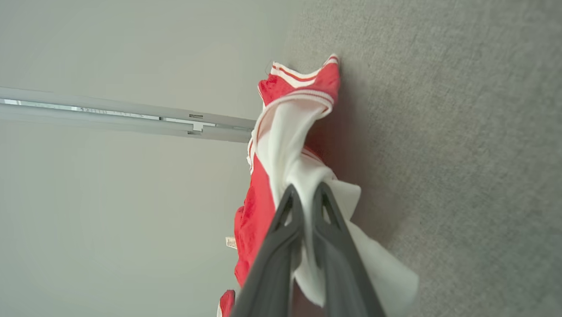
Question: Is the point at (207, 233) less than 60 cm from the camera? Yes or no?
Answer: no

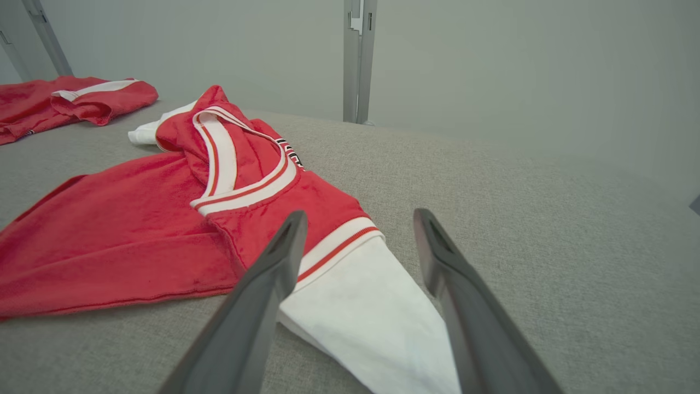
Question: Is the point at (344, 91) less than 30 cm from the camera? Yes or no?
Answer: no

